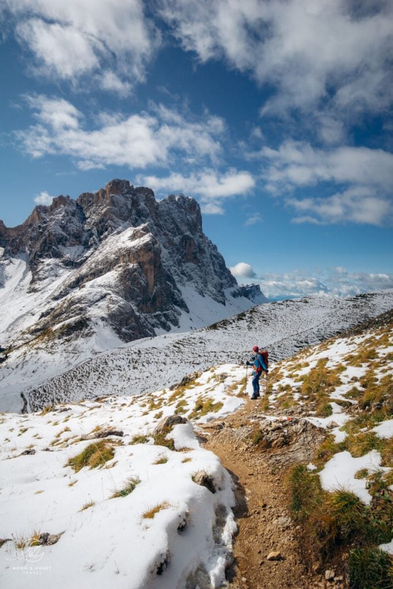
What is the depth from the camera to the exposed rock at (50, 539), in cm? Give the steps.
Opposite edges: (38, 538), (59, 539)
Physical size across the line of sight ≈ 36.5 cm
Size in pixels = √((59 − 38)² + (539 − 538)²) = 21 px
Focal length ≈ 260 px
Distance from the camera = focal length × physical size / size in pixels = 260 × 36.5 / 21 = 451.9 cm
